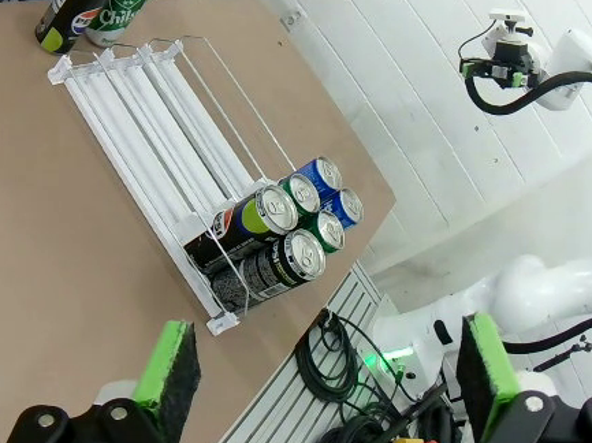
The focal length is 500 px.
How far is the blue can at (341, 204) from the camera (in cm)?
67.1
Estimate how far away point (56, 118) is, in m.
0.55
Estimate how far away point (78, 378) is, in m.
0.42
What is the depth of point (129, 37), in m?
0.71
